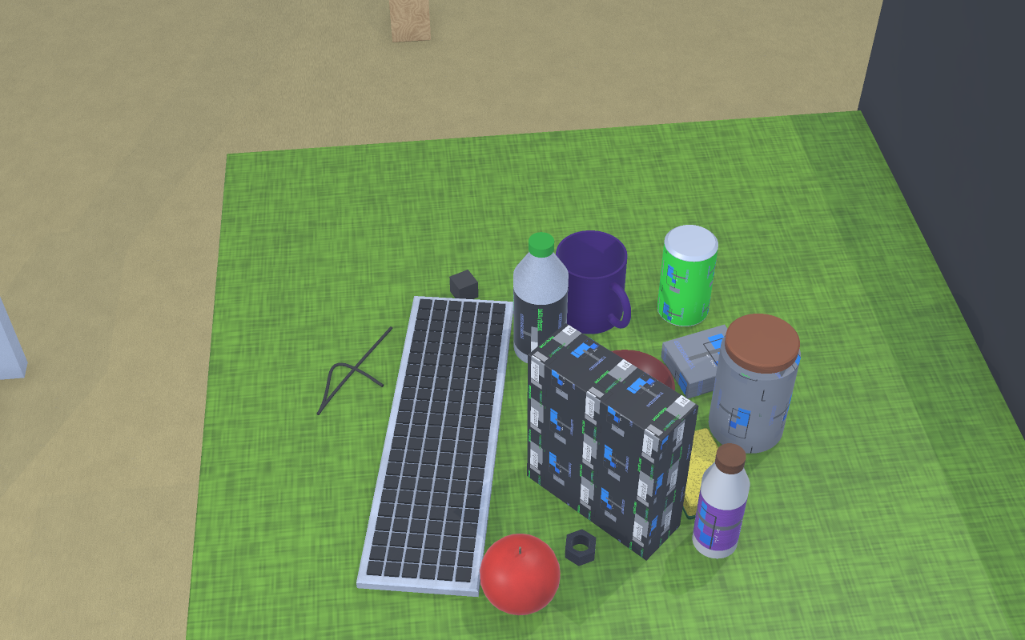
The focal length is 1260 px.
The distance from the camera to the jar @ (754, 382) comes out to 1.37 metres.
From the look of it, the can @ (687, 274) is 1.54 metres from the camera.
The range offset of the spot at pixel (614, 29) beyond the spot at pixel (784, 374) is 2.24 metres.
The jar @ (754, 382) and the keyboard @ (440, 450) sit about 0.37 metres from each other.
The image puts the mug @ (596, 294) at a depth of 1.55 metres.
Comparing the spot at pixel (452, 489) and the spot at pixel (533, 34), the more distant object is the spot at pixel (533, 34).
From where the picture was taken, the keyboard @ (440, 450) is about 1.45 metres away.
